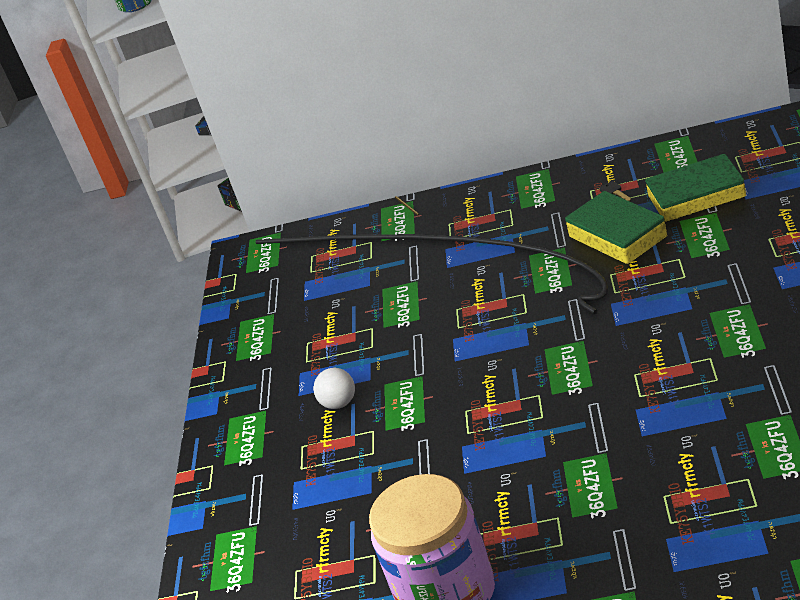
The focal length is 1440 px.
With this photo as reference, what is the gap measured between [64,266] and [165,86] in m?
0.512

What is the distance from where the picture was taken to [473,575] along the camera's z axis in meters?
1.206

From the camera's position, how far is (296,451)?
57.67 inches

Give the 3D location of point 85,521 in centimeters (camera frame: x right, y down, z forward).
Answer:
(-54.5, 38.4, 249.8)

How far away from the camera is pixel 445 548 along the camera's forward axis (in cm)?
117.7

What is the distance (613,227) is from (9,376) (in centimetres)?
170.0

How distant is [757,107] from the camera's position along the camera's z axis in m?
2.000

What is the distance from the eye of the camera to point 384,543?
1.181 meters

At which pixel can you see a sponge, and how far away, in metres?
(616, 227), 1.579 metres

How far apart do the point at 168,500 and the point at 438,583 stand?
4.490ft

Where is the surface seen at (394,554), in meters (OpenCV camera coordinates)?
(-0.005, 0.209, 1.185)

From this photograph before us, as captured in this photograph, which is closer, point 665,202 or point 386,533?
point 386,533

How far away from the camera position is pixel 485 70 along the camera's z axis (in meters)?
1.958

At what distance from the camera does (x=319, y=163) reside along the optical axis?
203.8 centimetres

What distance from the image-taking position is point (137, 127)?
334.9cm

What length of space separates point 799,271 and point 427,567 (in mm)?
552

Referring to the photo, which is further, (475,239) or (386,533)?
(475,239)

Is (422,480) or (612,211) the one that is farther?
(612,211)
